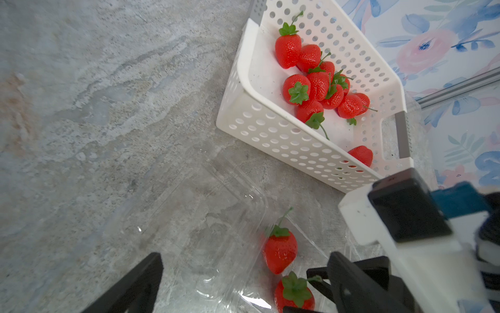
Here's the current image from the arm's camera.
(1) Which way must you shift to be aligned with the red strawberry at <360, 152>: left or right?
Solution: right
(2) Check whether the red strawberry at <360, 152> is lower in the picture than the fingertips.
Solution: no
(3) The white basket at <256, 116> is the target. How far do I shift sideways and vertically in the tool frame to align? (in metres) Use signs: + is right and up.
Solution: 0.009, 0.050
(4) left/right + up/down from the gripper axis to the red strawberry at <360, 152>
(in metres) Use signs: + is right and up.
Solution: 0.195, -0.036
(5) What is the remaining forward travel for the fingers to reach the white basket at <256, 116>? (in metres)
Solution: 0.089
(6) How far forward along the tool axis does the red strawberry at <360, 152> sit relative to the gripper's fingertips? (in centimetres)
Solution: 20.7
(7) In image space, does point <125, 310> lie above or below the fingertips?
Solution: below
